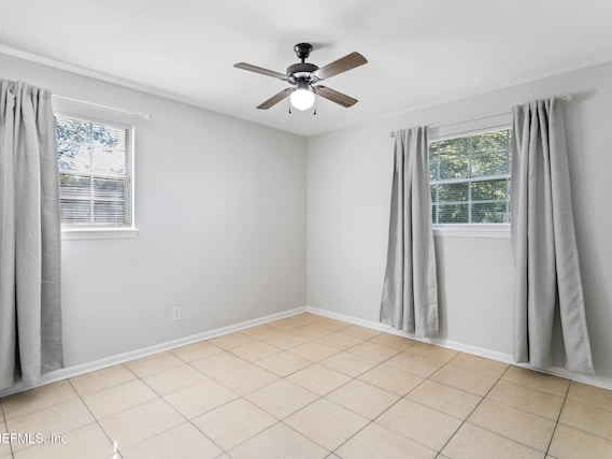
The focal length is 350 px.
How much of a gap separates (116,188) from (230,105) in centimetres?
140

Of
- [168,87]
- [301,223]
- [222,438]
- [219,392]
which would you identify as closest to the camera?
[222,438]

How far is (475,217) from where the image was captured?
11.2 feet

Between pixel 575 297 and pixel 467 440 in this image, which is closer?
pixel 467 440

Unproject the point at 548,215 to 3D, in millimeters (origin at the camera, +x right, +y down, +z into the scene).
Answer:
(1922, -112, 2851)

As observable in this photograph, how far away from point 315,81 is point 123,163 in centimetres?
188

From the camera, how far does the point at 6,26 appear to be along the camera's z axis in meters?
2.14

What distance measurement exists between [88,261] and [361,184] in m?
2.95

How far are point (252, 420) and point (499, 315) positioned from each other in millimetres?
2378

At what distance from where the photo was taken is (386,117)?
397 centimetres

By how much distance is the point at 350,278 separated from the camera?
4386mm

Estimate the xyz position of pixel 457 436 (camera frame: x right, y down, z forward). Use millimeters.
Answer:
(900, 1235, 2113)

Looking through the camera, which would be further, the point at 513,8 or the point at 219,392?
the point at 219,392

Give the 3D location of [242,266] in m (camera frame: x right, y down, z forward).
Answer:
(-0.75, 0.43, 4.07)

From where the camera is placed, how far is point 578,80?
282 cm

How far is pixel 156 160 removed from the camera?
328cm

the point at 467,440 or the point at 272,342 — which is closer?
the point at 467,440

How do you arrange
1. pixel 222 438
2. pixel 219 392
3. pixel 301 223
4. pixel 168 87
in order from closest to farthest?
pixel 222 438 < pixel 219 392 < pixel 168 87 < pixel 301 223

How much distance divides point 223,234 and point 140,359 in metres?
1.47

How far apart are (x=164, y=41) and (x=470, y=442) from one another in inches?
125

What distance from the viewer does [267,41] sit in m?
2.35

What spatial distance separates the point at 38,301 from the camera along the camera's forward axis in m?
2.41

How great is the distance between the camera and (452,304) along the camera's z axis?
11.5 feet
